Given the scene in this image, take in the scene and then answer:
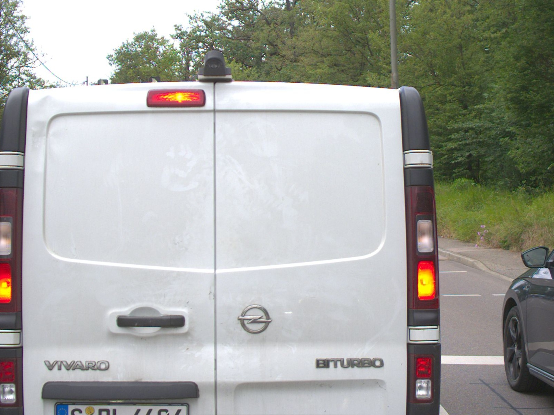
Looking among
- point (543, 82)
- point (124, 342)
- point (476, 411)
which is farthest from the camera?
point (543, 82)

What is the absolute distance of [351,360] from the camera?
4.62 m

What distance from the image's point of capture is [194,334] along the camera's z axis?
4568mm

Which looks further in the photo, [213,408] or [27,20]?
[27,20]

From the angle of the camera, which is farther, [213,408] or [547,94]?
[547,94]

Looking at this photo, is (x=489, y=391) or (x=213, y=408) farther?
(x=489, y=391)

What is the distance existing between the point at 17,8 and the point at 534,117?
1547 inches

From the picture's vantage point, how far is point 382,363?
468cm

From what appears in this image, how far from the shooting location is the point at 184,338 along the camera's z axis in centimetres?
447

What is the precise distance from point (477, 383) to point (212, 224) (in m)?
5.11

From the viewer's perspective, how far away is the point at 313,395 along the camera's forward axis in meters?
4.60

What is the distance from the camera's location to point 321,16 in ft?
260

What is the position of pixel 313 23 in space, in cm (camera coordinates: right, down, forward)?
(240, -1205, 7821)

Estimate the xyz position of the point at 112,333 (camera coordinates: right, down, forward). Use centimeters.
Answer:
(-64, 49, 462)

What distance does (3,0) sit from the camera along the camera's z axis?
2626 inches

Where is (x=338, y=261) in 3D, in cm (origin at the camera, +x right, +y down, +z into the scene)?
(24, 21, 467)

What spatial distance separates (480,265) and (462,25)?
21069mm

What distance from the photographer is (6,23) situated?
67123 millimetres

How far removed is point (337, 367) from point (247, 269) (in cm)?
52

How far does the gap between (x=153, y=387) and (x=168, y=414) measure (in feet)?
0.72

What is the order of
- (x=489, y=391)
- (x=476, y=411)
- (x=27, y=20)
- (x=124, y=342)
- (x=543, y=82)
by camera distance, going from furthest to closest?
1. (x=27, y=20)
2. (x=543, y=82)
3. (x=489, y=391)
4. (x=476, y=411)
5. (x=124, y=342)

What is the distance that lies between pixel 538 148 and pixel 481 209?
244 inches

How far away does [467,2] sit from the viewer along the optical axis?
43.1 metres
